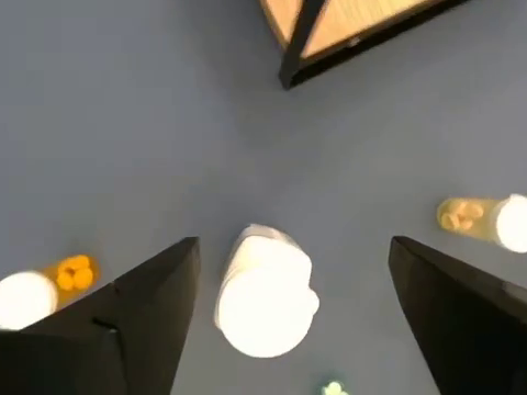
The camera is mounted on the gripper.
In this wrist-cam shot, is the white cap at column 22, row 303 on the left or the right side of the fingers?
left
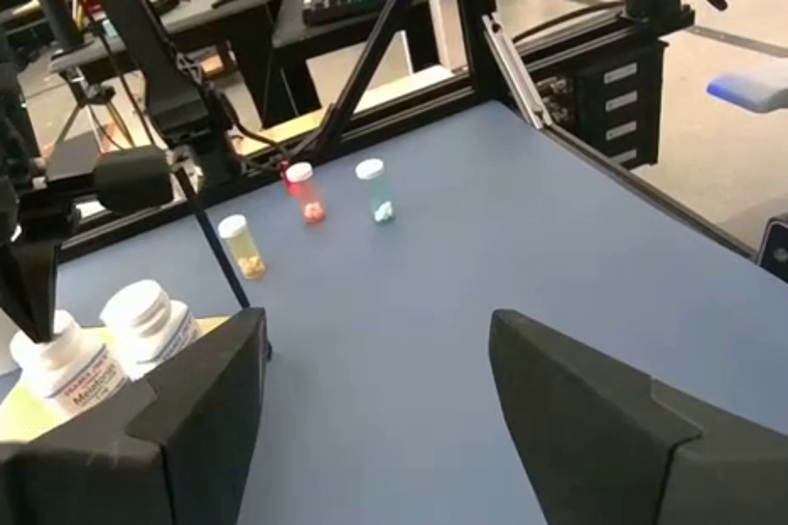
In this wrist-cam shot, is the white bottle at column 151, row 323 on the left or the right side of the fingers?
left
